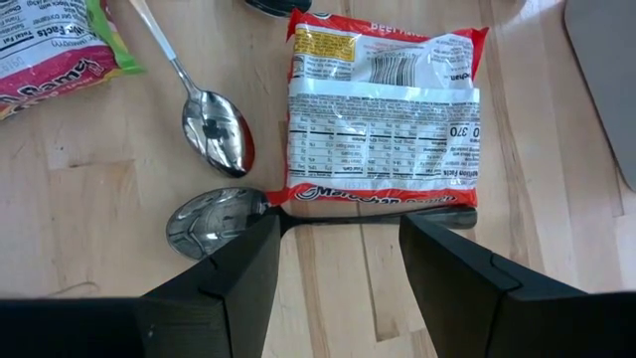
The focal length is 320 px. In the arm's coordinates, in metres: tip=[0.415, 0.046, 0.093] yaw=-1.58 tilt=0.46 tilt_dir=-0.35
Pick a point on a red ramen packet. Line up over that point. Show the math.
Red ramen packet: at (383, 138)
Spot straight below the gripper: (307, 217)
Gap right in the picture ≈ 0.041 m
Gap up in the picture ≈ 0.046 m
Picture right, in the arm's axes = (cos(yaw), sin(yaw)) = (cos(-1.58), sin(-1.58)) = (-0.009, -1.000)
Picture up, in the arm's axes = (-sin(yaw), cos(yaw)) = (1.000, -0.009)
Move = gap right · picture right + gap up · picture up = 0.041 · (-0.009, -1.000) + 0.046 · (1.000, -0.009) = (0.046, -0.041) m
Goal = tip + move = (0.415, 0.046) + (0.046, -0.041) = (0.461, 0.005) m
Distance to move = √(0.046² + (-0.041)²) = 0.062 m
Already lined up (within 0.02 m)? 0.062 ≥ 0.02, so no
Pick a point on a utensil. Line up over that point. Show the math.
Utensil: at (213, 120)
Spot straight below the gripper: (307, 217)
Gap right in the picture ≈ -0.058 m
Gap up in the picture ≈ 0.056 m
Picture right, in the arm's axes = (cos(yaw), sin(yaw)) = (cos(-1.58), sin(-1.58)) = (-0.009, -1.000)
Picture up, in the arm's axes = (-sin(yaw), cos(yaw)) = (1.000, -0.009)
Move = gap right · picture right + gap up · picture up = -0.058 · (-0.009, -1.000) + 0.056 · (1.000, -0.009) = (0.057, 0.057) m
Goal = tip + move = (0.415, 0.046) + (0.057, 0.057) = (0.472, 0.103) m
Distance to move = √(0.057² + 0.057²) = 0.081 m
Already lined up (within 0.02 m)? 0.081 ≥ 0.02, so no
